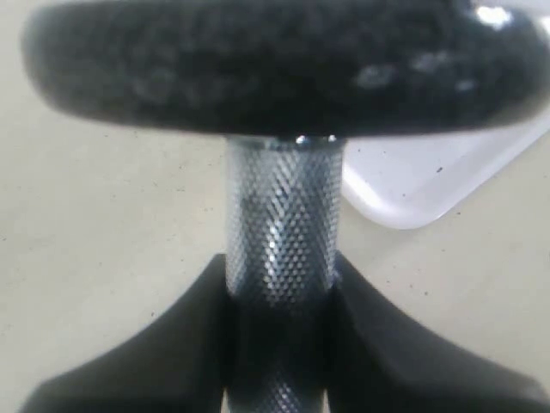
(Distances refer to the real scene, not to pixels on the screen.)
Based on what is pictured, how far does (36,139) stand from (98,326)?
14.0 centimetres

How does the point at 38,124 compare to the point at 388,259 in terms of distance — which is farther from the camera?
the point at 38,124

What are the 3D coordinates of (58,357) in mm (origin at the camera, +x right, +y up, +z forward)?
(-116, -91, 230)

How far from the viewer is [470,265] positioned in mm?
241

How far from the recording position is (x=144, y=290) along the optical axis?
0.797 feet

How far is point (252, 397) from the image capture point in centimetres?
9.5

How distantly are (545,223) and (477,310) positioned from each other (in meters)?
0.069

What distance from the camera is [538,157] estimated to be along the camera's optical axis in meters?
0.267

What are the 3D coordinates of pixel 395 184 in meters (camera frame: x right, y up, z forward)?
(0.076, 0.002, 0.264)

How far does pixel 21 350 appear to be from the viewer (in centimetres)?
23.2

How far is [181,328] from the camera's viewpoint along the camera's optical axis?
0.077 metres

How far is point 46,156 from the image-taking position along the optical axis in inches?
11.26

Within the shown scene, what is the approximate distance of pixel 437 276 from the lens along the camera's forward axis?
239 mm

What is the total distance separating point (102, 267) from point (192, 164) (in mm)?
82

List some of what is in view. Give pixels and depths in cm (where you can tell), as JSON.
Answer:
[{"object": "tray", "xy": [430, 181], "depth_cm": 26.4}, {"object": "bar", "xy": [279, 224], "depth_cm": 8.5}, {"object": "disc", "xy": [284, 60]}]

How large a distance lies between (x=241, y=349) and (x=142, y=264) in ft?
0.558

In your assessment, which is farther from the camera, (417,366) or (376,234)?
(376,234)

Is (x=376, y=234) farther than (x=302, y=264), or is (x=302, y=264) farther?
(x=376, y=234)
